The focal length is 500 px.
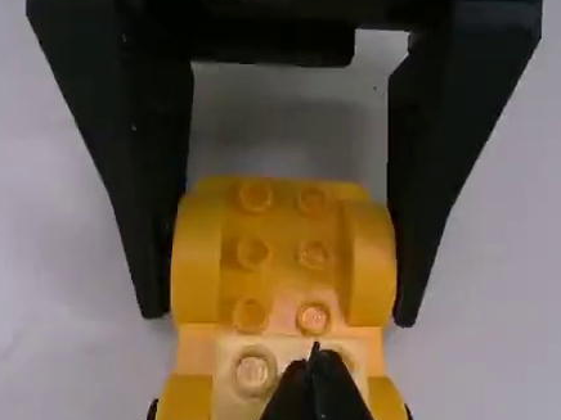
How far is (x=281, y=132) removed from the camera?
17.4 centimetres

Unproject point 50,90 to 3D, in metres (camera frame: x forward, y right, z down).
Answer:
(0.172, -0.077, -0.040)

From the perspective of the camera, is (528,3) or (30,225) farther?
(30,225)

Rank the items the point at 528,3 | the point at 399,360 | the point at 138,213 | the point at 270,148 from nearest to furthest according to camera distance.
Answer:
1. the point at 528,3
2. the point at 138,213
3. the point at 399,360
4. the point at 270,148

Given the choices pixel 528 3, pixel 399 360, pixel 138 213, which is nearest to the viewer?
pixel 528 3

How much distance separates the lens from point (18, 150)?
6.37 inches

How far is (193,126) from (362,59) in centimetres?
7.0

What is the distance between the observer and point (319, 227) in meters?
0.137

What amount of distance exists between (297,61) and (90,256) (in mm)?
82

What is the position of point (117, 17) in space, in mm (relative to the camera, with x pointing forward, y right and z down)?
(99, -32, -38)

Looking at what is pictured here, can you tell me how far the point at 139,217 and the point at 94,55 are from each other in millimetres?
38

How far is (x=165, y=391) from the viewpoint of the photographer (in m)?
0.114

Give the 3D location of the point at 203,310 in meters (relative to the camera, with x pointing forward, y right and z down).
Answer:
(0.123, -0.018, 0.024)

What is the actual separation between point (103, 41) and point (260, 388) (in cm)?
8.1

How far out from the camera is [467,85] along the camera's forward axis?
0.100 m

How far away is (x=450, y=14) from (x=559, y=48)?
14.1 centimetres

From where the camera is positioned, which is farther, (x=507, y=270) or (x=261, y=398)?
(x=507, y=270)

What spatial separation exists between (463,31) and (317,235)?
2.50 inches

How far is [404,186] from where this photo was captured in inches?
4.73

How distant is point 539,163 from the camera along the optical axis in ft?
0.586

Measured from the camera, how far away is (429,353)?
146mm

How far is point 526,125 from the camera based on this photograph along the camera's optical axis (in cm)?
18.6

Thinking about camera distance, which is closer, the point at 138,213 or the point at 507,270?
the point at 138,213
